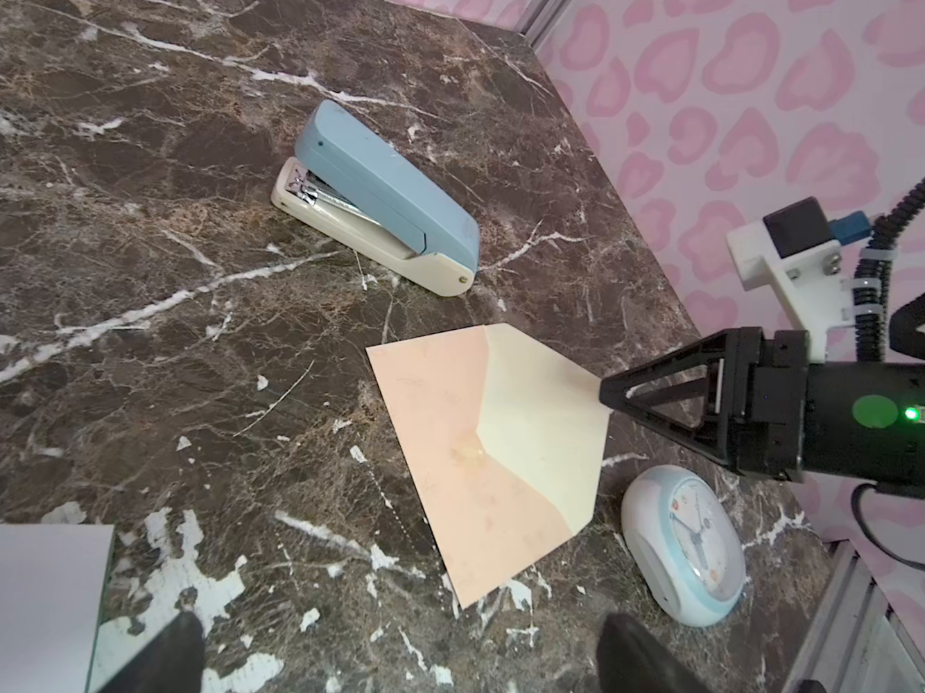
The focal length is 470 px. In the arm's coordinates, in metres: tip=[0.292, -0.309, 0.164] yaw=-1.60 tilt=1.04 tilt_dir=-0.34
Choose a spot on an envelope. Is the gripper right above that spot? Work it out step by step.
Envelope: at (497, 413)
Where the gripper would land: (234, 644)
Offset right in the picture ≈ 0.165 m
Offset up in the picture ≈ 0.139 m
Picture right, in the arm's axes = (cos(yaw), sin(yaw)) = (cos(-1.60), sin(-1.60)) = (-0.029, -1.000)
Picture up, in the arm's axes = (-sin(yaw), cos(yaw)) = (1.000, -0.029)
Move = offset right · picture right + offset up · picture up = 0.165 · (-0.029, -1.000) + 0.139 · (1.000, -0.029) = (0.134, -0.169) m
New position = tip + move = (0.292, -0.309) + (0.134, -0.169) = (0.426, -0.478) m
Distance to move = √(0.134² + (-0.169)²) = 0.216 m
Lined up (within 0.02 m)? 0.216 ≥ 0.02, so no
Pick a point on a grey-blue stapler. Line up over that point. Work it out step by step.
Grey-blue stapler: at (349, 185)
Where the gripper would land: (234, 644)
Offset right in the picture ≈ 0.022 m
Offset up in the picture ≈ 0.239 m
Picture right, in the arm's axes = (cos(yaw), sin(yaw)) = (cos(-1.60), sin(-1.60)) = (-0.029, -1.000)
Picture up, in the arm's axes = (-sin(yaw), cos(yaw)) = (1.000, -0.029)
Move = offset right · picture right + offset up · picture up = 0.022 · (-0.029, -1.000) + 0.239 · (1.000, -0.029) = (0.238, -0.029) m
New position = tip + move = (0.292, -0.309) + (0.238, -0.029) = (0.530, -0.338) m
Distance to move = √(0.238² + (-0.029)²) = 0.240 m
Already lined up (within 0.02 m)? 0.240 ≥ 0.02, so no
